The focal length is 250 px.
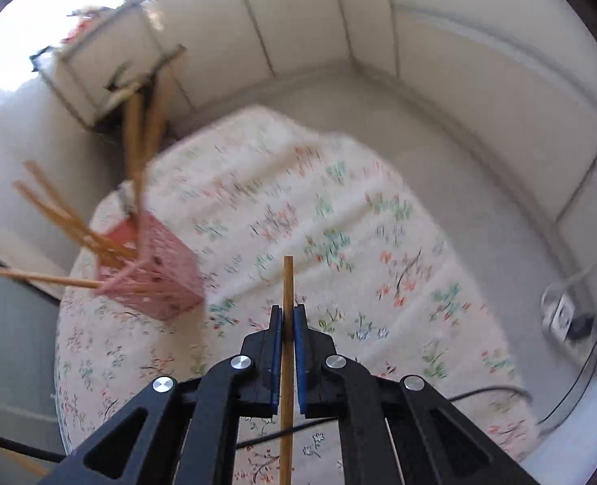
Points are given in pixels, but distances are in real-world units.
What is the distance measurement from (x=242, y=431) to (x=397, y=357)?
0.495 feet

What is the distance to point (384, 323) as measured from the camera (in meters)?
0.20

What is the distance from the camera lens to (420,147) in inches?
26.37

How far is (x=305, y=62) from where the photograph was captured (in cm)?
96.7

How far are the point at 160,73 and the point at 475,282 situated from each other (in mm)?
1230

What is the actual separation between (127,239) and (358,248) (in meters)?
0.24

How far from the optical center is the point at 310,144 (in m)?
0.34

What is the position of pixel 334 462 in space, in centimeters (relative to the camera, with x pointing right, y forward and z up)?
(3.2, 14.3, -17.8)

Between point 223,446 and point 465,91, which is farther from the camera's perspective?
point 465,91

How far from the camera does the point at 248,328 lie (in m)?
0.22

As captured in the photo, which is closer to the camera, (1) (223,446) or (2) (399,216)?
(1) (223,446)

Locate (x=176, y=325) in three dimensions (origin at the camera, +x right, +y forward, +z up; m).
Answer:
(-0.135, 0.243, -0.092)

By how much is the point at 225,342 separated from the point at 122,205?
1.170 ft

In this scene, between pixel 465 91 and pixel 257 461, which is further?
pixel 465 91

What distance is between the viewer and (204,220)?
313mm

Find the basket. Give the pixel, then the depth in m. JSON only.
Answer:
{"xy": [151, 275], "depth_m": 0.186}

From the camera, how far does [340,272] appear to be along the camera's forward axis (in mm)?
235

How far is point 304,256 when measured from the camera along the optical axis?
25.1cm
